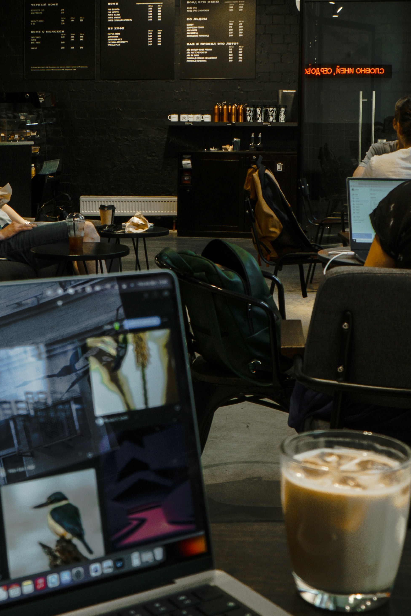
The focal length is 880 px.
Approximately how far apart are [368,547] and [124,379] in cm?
23

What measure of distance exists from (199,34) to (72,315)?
972 cm

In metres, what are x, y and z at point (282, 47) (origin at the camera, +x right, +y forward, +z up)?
(0.88, 9.81, 2.97)

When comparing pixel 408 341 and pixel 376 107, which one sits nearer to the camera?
pixel 408 341

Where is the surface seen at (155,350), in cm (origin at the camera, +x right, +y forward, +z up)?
(-4, 74, -3)

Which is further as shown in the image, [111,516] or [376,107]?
[376,107]

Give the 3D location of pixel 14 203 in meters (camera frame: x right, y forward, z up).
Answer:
(-1.80, 8.21, 0.99)

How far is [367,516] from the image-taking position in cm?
70

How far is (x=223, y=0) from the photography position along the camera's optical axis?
979 centimetres

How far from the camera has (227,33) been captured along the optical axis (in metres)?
9.83

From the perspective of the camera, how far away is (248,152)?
947 centimetres

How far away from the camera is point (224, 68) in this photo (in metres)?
9.91

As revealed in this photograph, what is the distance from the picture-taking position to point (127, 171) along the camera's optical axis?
33.9 ft

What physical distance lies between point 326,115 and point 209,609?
815 centimetres

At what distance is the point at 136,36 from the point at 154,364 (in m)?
9.86

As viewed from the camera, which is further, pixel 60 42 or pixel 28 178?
pixel 60 42

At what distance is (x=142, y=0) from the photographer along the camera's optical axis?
994cm

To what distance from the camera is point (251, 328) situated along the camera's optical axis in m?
2.44

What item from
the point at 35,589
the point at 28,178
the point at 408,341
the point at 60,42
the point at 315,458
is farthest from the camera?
the point at 60,42

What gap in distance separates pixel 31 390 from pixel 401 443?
303 millimetres

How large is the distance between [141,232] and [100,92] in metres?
5.11

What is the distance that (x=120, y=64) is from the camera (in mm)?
10116

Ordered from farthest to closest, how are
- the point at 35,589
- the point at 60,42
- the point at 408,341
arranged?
1. the point at 60,42
2. the point at 408,341
3. the point at 35,589
